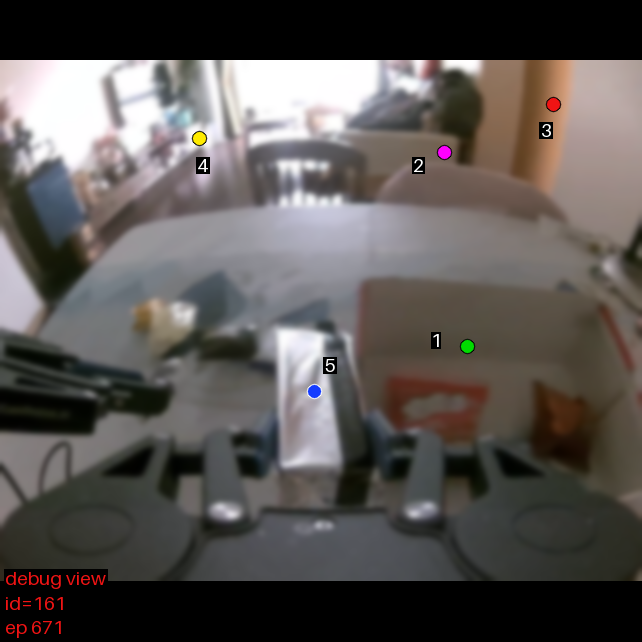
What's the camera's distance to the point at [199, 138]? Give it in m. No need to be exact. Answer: The depth is 3.7 m.
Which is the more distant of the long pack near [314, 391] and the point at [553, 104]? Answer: Looks like the point at [553, 104].
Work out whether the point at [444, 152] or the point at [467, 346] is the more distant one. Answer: The point at [444, 152], I'd say.
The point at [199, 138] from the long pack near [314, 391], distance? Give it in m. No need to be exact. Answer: Around 4.6 m, point to point.
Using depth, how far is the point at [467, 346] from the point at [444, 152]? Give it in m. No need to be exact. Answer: approx 1.8 m
